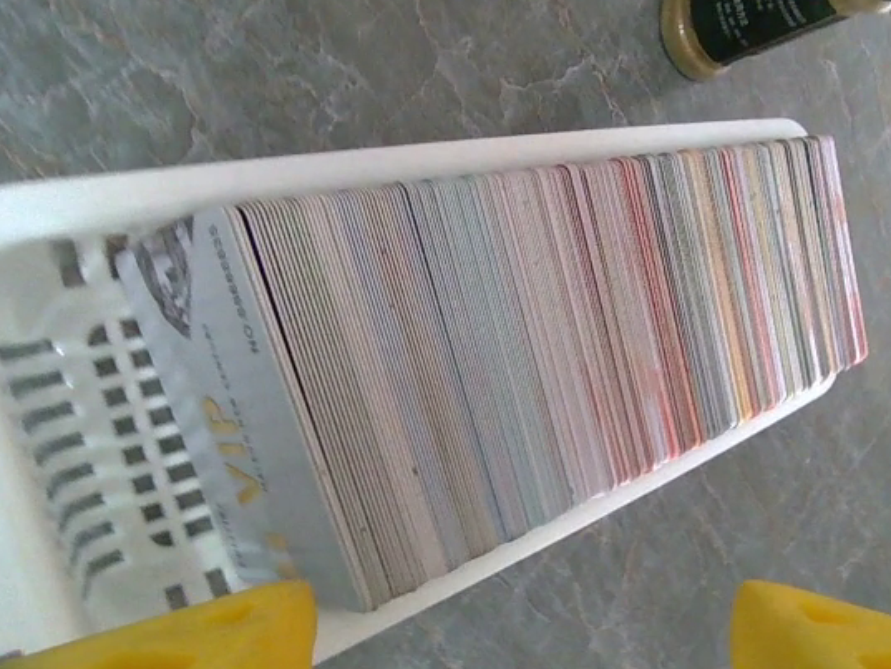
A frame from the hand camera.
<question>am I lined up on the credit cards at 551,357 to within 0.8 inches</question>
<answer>Yes.</answer>
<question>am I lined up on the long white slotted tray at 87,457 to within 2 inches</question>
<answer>No.</answer>
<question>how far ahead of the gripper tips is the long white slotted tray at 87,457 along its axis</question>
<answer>56 millimeters.</answer>
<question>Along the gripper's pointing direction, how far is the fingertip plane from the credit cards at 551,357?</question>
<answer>74 millimeters.</answer>
